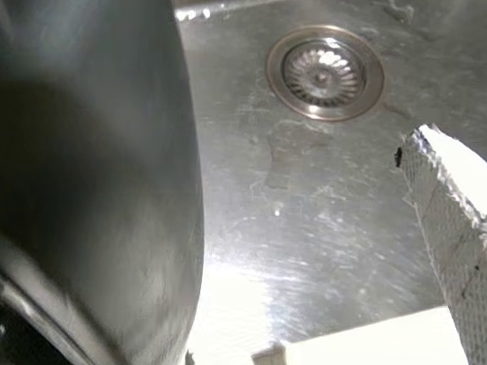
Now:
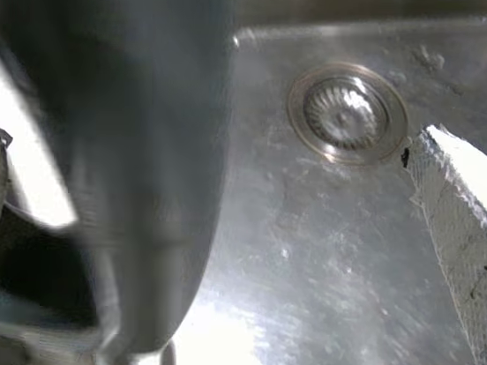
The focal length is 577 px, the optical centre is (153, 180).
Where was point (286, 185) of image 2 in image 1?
[272, 147]
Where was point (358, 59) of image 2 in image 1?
[330, 19]
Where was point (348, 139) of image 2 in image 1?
[329, 97]
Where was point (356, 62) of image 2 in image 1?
[328, 22]
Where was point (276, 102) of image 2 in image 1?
[255, 70]
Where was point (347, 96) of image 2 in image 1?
[323, 57]
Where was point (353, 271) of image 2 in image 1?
[345, 221]
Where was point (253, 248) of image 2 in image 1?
[247, 209]
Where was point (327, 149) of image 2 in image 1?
[309, 109]
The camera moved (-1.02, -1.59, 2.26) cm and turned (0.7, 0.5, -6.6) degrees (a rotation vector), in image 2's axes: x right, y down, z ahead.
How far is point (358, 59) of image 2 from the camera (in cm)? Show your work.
In image 1: (330, 19)
Lens distortion: small
With the camera's turn undone = (330, 19) rotated by (-0.7, -0.5, 6.6) degrees = (341, 48)
Shift in x = 341 - 358 = -17 px
Pixels from centre = 341 - 153 = 188 px
Depth = (focal length * move right - pixels from centre * move ahead) / shift = (577 * (-1.02) - 188 * 2.26) / (-17) = (-588.54 - 424.88) / (-17) = -1013.42 / (-17) = 59.6 cm
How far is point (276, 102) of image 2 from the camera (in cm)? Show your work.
In image 1: (255, 70)
Lens distortion: small
With the camera's turn undone = (255, 70) rotated by (-0.7, -0.5, 6.6) degrees = (261, 90)
Shift in x = 261 - 276 = -15 px
Pixels from centre = 261 - 153 = 108 px
Depth = (focal length * move right - pixels from centre * move ahead) / shift = (577 * (-1.02) - 108 * 2.26) / (-15) = (-588.54 - 244.08) / (-15) = -832.62 / (-15) = 55.5 cm
